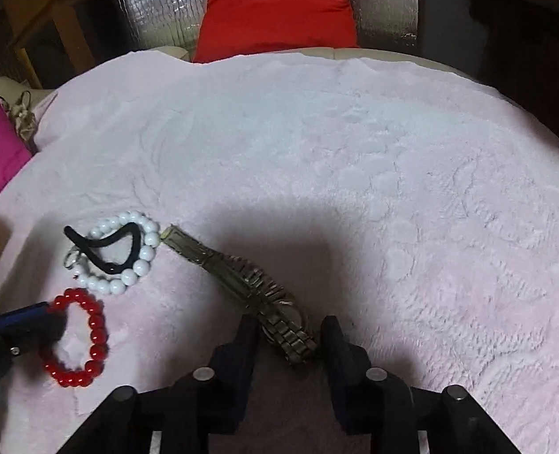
The distance from the camera to the surface at (254,274) is 128 mm.
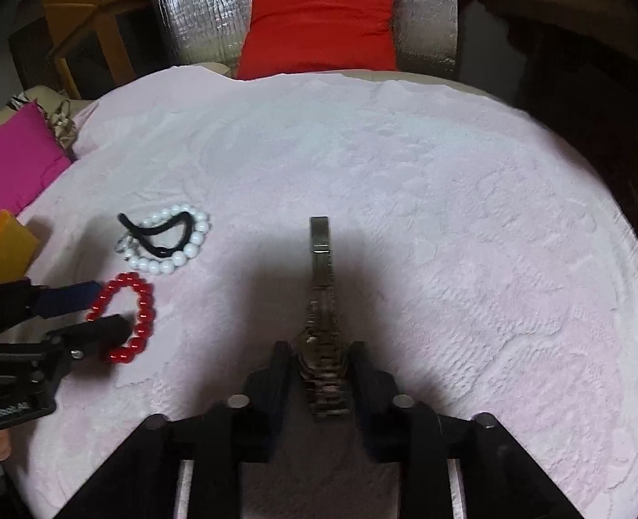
The distance from the camera to the surface at (213,55) is 755 mm.
